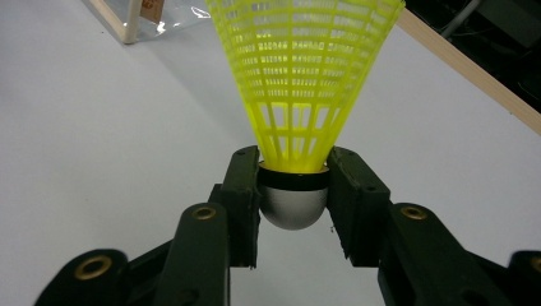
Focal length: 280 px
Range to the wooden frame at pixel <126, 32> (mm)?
255mm
